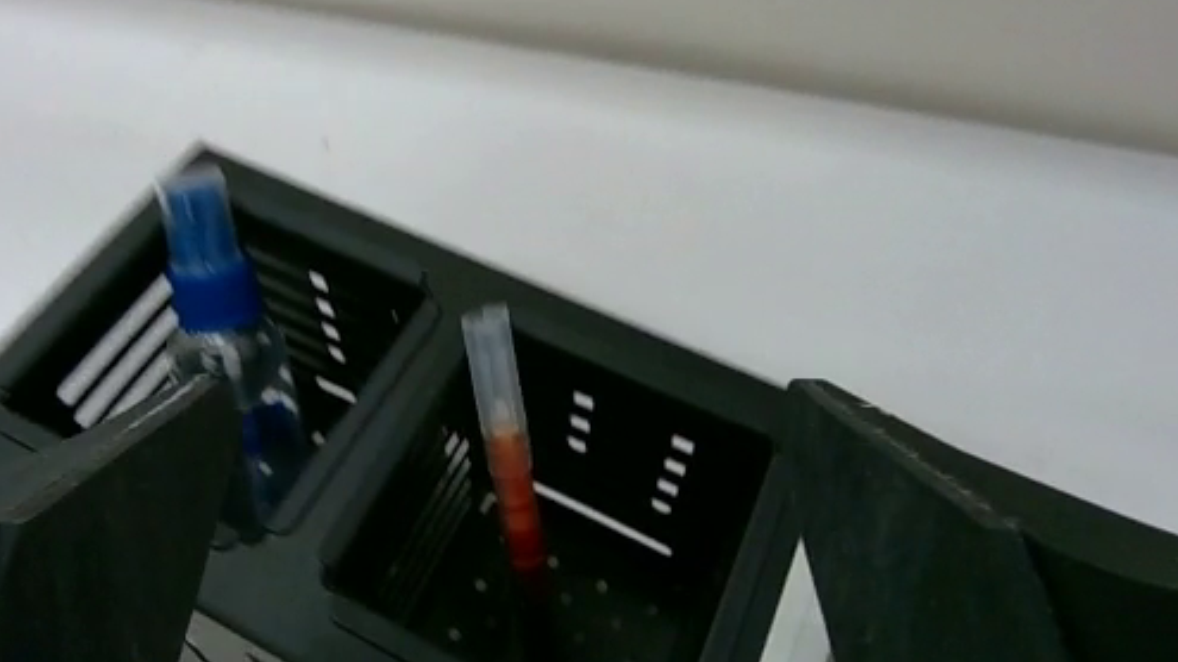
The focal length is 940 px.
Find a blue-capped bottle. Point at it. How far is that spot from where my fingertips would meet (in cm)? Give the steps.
Where the fingertips would meet: pixel (501, 399), depth ≈ 14.9 cm
Blue-capped bottle: pixel (232, 341), depth ≈ 24.9 cm
Forward = object depth - fingertip depth = 24.9 - 14.9 = 10.0 cm
Right of the fingertips ≈ -7.2 cm
Down from the fingertips ≈ -0.1 cm
Total distance = sqrt(forward^2 + right^2 + down^2) = sqrt(10.0^2 + (-7.2)^2 + (-0.1)^2) = 12.3 cm
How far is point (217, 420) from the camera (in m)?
0.144
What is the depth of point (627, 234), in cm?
41.4
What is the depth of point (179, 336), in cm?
25.2
